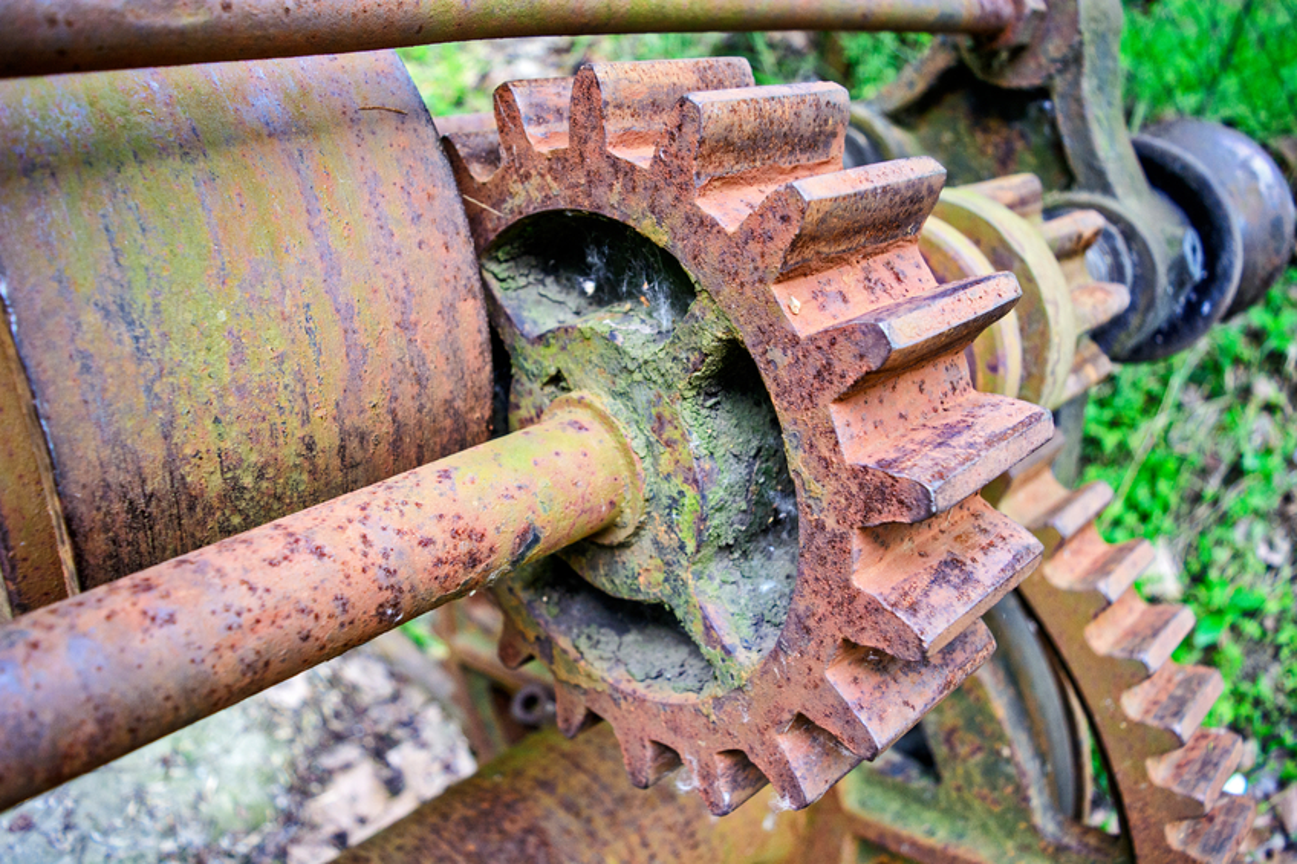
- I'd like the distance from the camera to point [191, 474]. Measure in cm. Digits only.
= 48.8
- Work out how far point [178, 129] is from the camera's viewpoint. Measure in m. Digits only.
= 0.481
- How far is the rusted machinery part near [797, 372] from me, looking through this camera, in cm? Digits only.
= 47.8
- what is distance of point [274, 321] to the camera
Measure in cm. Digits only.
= 49.9
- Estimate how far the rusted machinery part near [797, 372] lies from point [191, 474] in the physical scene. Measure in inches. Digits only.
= 9.3
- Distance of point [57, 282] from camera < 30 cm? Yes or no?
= no
